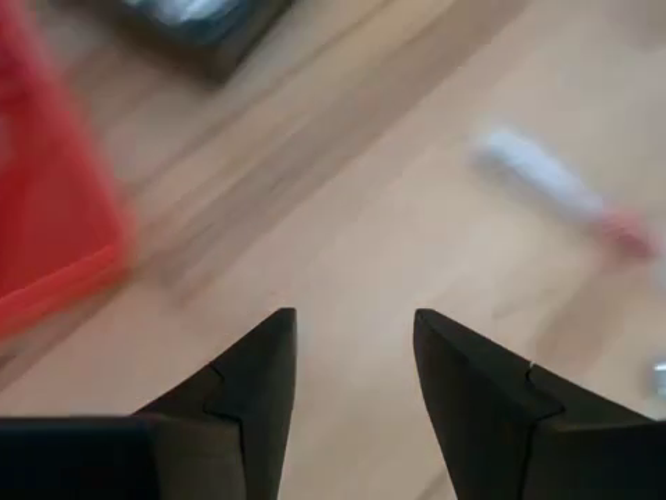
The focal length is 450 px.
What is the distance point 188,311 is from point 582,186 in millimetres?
183

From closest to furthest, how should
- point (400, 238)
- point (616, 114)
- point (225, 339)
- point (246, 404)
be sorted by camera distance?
point (246, 404)
point (225, 339)
point (400, 238)
point (616, 114)

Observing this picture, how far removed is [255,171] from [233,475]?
15.0 centimetres

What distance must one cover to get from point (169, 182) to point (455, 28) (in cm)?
15.8

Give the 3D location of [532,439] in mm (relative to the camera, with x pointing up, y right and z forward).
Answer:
(-25, 26, 59)

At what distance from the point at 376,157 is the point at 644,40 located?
16.3 centimetres

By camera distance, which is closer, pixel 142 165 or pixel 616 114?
pixel 142 165

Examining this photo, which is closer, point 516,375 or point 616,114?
point 516,375

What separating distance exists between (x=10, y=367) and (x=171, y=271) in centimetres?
6.6

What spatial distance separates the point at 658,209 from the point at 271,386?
0.216m

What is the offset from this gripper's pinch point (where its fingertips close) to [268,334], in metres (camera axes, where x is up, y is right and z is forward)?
(0.003, -0.019, -0.020)

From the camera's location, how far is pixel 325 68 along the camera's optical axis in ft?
0.687

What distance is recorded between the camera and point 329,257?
186 millimetres

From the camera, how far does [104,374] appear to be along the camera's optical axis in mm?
162

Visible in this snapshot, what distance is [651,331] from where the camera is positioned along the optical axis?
19.6cm

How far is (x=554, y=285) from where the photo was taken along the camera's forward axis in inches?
7.69

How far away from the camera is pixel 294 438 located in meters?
0.165

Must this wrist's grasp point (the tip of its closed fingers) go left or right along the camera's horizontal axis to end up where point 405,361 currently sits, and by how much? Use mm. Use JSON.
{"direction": "right", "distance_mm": 22}

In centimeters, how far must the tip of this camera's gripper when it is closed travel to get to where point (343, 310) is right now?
7.1

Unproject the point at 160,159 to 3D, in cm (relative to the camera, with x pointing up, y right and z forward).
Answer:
(3.8, -7.3, 18.7)

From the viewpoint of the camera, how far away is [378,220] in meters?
0.193

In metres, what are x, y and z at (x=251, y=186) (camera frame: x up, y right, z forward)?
(0.027, -0.034, 0.189)

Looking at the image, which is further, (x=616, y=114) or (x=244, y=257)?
(x=616, y=114)

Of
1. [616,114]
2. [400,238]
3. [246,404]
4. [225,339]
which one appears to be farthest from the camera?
[616,114]

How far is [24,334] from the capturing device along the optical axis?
0.530ft

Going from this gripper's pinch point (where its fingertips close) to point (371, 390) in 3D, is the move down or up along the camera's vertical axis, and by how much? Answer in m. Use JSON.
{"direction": "down", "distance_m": 0.034}

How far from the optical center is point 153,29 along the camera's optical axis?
0.536 feet
